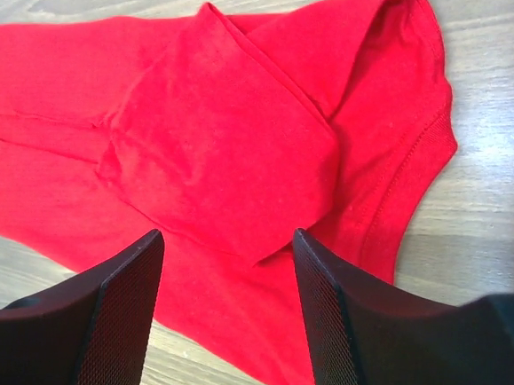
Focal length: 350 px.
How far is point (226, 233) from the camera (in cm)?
25.3
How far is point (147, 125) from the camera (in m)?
0.28
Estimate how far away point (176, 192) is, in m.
0.28
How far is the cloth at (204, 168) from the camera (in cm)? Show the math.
Actual span ≈ 25.4 cm
Edges: (190, 16), (222, 357)
Apparent span = sqrt((222 - 190)^2 + (357 - 16)^2) = 342 px
Distance = focal length * actual span / apparent span = 350 * 25.4 / 342 = 26.0 cm
